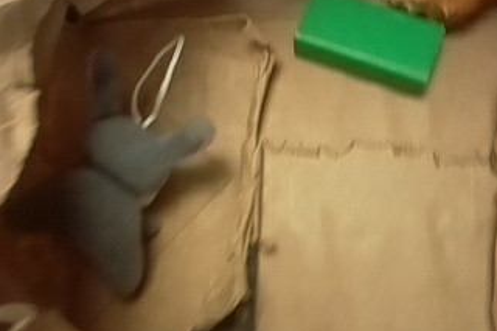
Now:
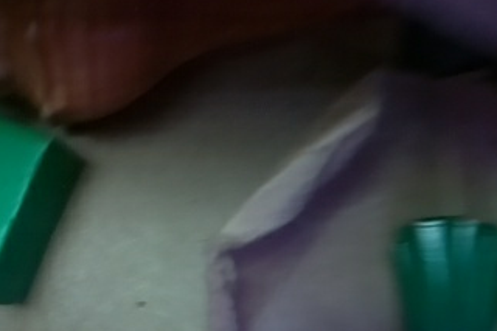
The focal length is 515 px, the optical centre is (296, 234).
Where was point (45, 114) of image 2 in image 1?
[446, 15]
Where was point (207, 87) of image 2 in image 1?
[490, 16]
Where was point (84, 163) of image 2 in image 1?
[441, 44]
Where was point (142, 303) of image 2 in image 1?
[465, 100]
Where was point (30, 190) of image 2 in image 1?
[437, 47]
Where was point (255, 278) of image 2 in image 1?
out of view
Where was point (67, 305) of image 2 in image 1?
[436, 98]
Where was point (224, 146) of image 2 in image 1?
out of view
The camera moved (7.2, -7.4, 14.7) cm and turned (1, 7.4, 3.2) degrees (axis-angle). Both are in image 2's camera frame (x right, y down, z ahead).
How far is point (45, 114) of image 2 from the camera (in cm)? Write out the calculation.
In image 1: (446, 15)
Lens distortion: too large to triangulate
Depth: about 8.4 cm
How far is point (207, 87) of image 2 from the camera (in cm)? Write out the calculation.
In image 1: (490, 16)
Lens distortion: too large to triangulate
Depth: about 10.1 cm
